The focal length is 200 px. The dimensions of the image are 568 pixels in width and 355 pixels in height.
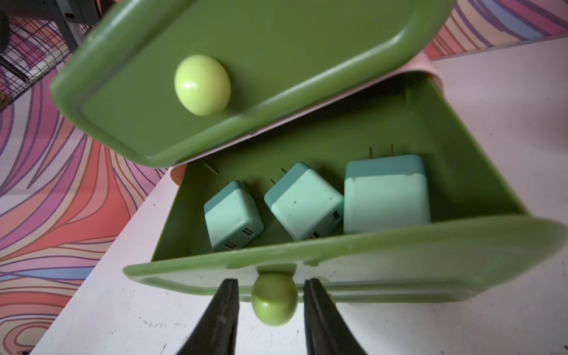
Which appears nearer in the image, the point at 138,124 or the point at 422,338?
the point at 138,124

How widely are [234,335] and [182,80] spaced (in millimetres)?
107

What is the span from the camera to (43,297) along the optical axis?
16.28 inches

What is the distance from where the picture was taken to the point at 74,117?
116 millimetres

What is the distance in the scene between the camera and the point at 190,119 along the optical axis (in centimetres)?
11.3

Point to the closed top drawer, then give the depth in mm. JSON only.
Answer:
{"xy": [277, 61], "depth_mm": 87}

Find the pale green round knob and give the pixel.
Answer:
[274,299]

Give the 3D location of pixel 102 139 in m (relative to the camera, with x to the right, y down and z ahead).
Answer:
(-0.112, -0.023, 0.128)

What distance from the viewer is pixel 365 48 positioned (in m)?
0.08

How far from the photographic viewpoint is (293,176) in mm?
149

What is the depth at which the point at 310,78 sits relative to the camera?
3.58 inches

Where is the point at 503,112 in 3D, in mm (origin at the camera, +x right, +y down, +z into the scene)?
(233, -62, 203)

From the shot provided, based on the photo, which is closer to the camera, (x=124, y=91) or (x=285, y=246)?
(x=285, y=246)

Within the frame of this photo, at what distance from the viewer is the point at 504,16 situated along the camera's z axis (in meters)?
0.25

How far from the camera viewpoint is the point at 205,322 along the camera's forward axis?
7.0cm

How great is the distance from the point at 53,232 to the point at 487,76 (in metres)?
0.77

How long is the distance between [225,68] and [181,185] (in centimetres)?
12.4

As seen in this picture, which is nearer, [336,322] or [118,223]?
[336,322]

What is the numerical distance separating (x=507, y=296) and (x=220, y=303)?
19.2cm
